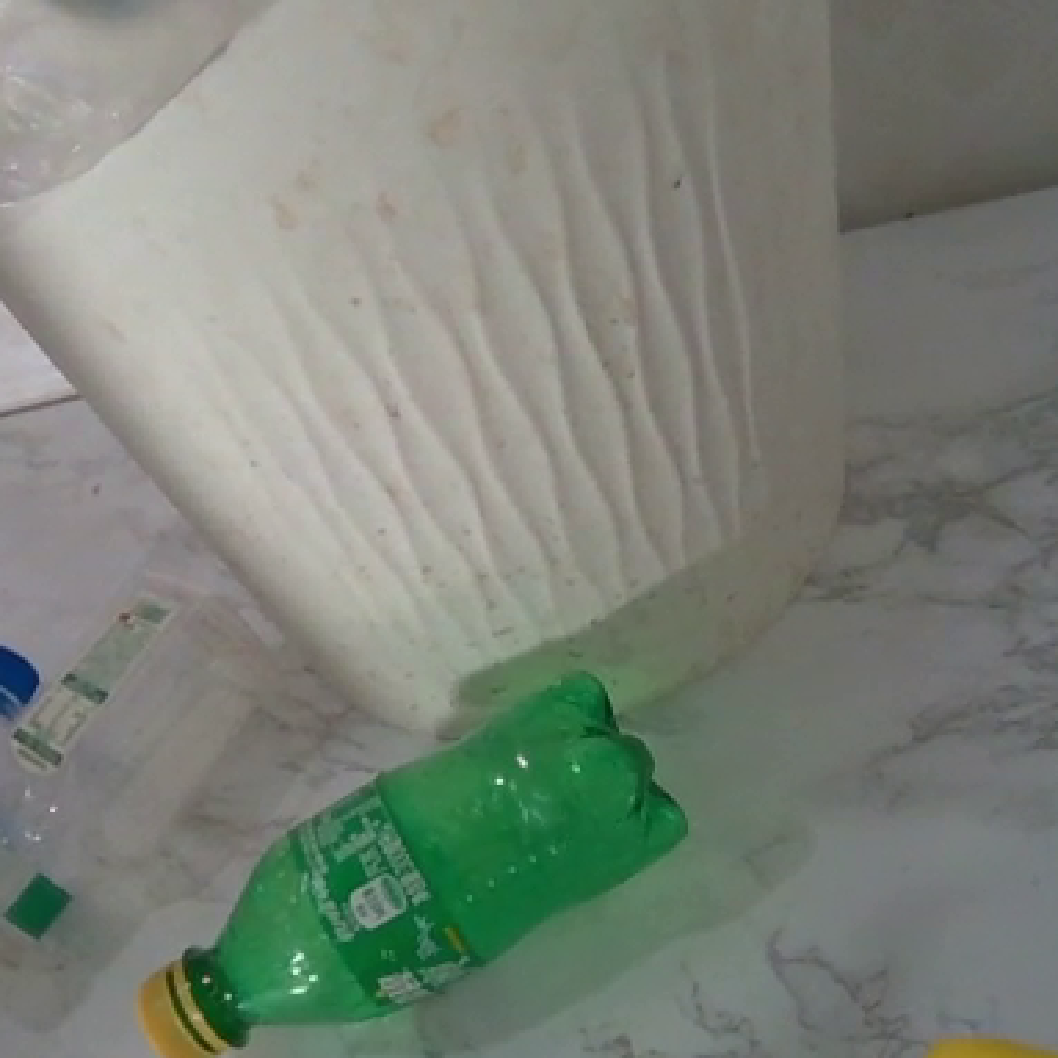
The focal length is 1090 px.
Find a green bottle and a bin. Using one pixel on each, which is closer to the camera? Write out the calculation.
Green bottle: at (437, 879), depth ≈ 28.1 cm
Bin: at (540, 360), depth ≈ 24.7 cm
Depths: 24.7 < 28.1
Answer: bin
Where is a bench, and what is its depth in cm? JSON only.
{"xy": [1037, 722], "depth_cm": 29.7}
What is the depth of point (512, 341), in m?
0.241
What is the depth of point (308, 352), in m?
0.240
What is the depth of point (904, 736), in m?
0.311
